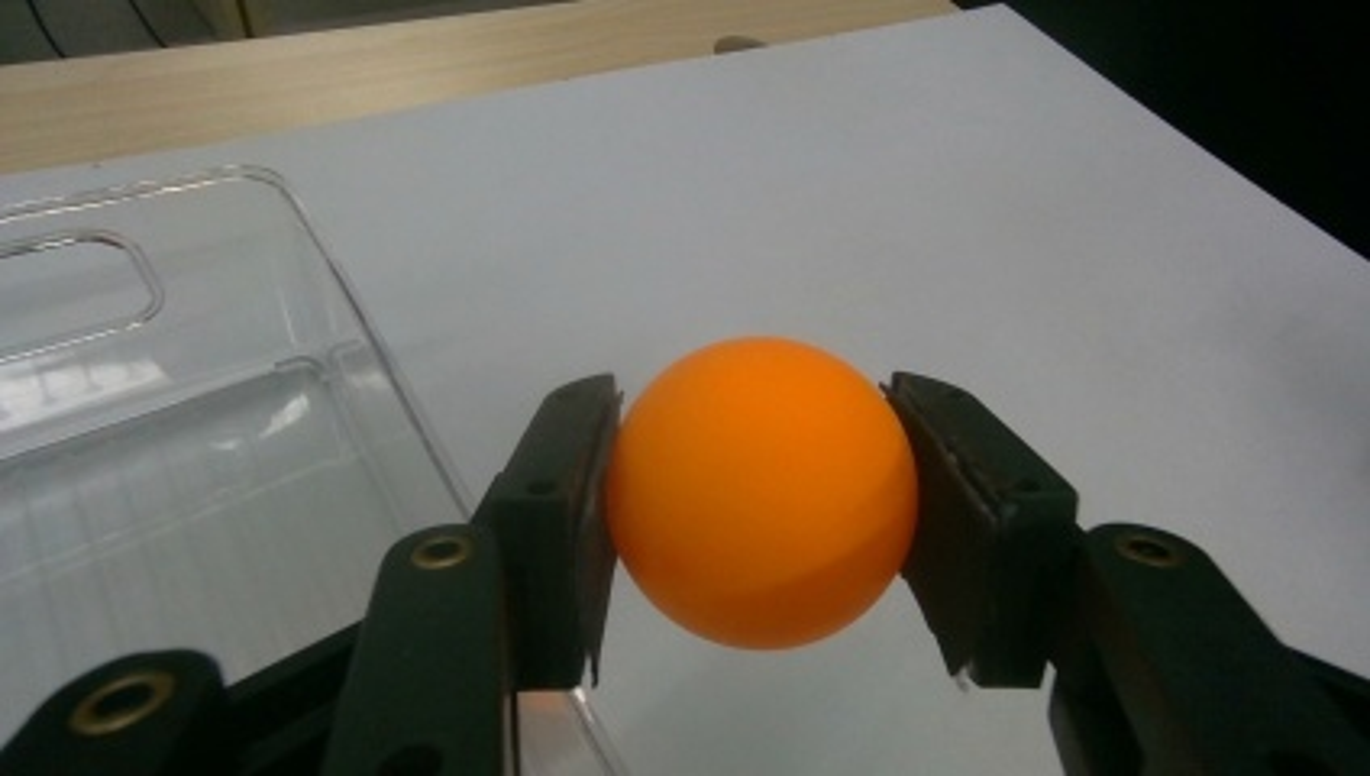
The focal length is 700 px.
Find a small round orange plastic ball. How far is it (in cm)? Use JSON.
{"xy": [764, 476], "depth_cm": 6.7}
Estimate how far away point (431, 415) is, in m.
0.233
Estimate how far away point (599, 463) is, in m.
0.084
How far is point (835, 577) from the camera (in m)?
0.070
